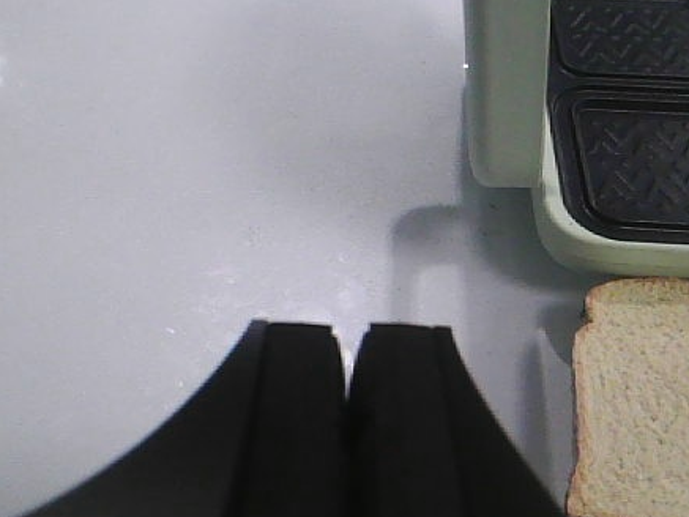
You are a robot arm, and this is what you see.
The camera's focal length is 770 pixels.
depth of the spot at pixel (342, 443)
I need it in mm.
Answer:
Approximately 90 millimeters.
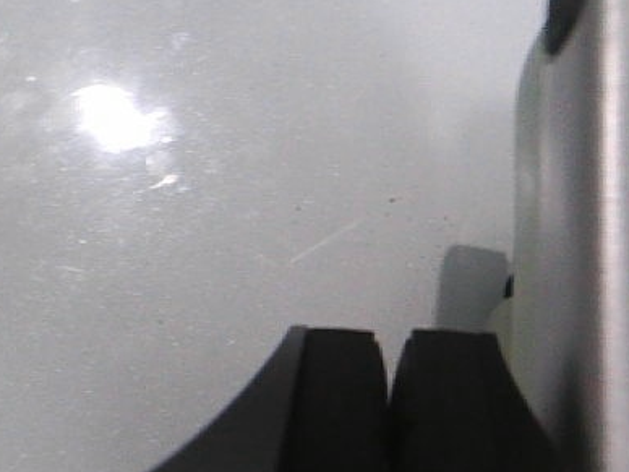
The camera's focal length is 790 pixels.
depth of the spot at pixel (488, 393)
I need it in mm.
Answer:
Approximately 98 millimeters.
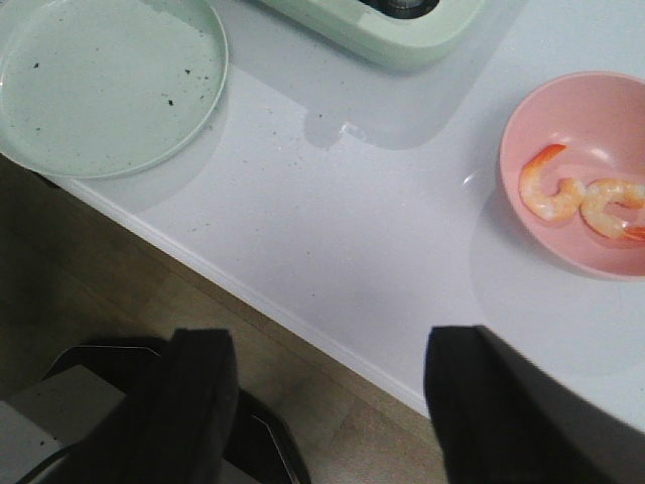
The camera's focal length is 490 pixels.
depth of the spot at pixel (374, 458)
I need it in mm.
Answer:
Approximately 1058 millimeters.
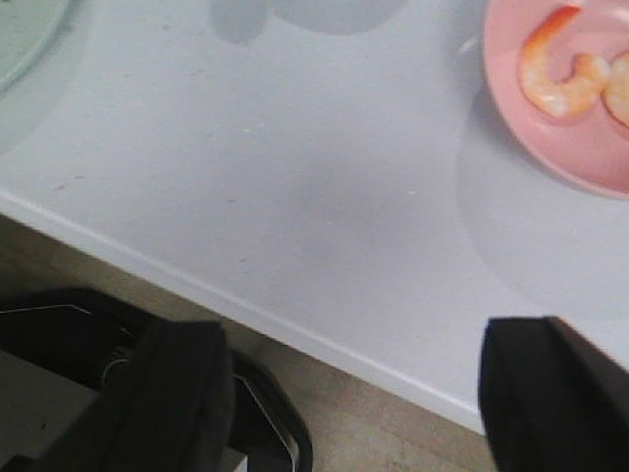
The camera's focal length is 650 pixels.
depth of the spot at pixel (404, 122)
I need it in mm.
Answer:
Approximately 324 millimeters.
